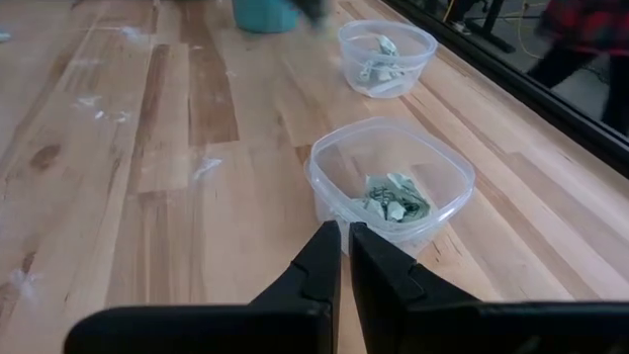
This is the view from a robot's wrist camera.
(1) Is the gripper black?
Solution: Yes, it is black.
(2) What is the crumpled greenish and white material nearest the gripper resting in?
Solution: It is inside a clear plastic container.
(3) Camera distance of the point @ (109, 197) in metres?
Solution: ~0.234 m
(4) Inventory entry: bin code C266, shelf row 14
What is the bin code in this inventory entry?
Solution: C266
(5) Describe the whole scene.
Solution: A black gripper reaches over a wooden surface with clear plastic containers on it, holding crumpled greenish and white material. A teal object sits near the top edge, partly cut off. Beyond the surface's dark edge on the right, part of a person in red and black plaid is visible.
